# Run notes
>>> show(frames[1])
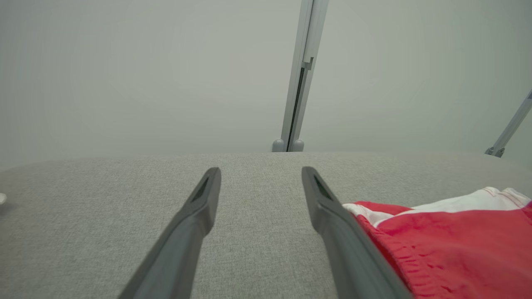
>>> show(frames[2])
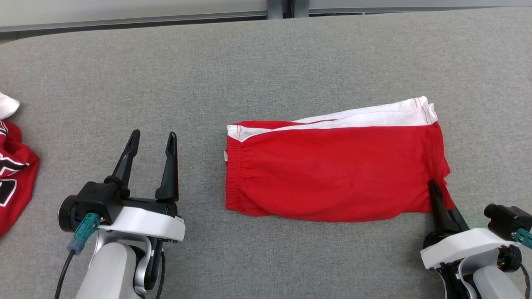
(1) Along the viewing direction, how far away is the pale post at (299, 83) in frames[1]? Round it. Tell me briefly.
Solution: Looks like 0.64m.
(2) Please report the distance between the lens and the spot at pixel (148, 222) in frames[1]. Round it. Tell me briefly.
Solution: About 0.20m.
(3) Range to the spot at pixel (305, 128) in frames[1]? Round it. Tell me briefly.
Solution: About 0.71m.
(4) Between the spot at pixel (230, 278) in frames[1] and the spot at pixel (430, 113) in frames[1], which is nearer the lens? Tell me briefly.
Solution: Going with the spot at pixel (230, 278) in frames[1].
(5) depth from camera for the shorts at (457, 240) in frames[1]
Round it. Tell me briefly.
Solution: Roughly 0.18m from the viewpoint.
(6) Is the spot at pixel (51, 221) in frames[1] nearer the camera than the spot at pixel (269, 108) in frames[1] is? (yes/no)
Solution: yes
